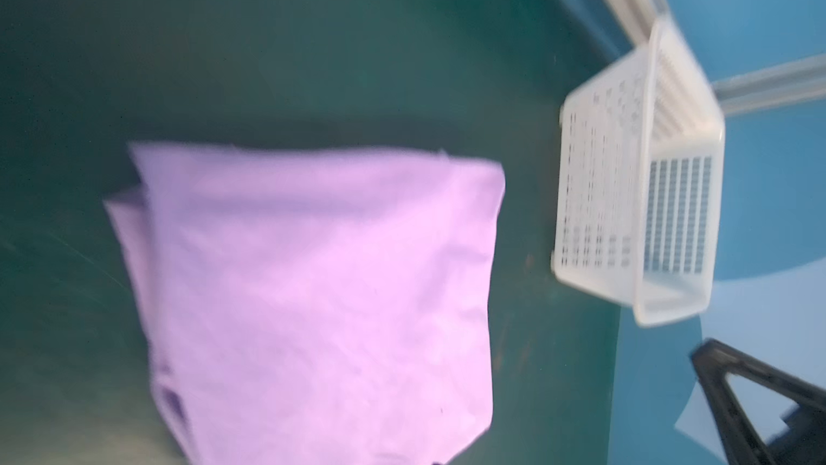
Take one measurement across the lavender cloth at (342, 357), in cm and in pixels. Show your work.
True size ≈ 23.5 cm
Opposite edges: (150, 353), (489, 361)
Size in pixels = √((489 - 150)² + (361 - 353)²) = 339 px
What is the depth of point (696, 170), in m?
0.53
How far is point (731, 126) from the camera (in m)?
0.54
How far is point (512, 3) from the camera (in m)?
0.34
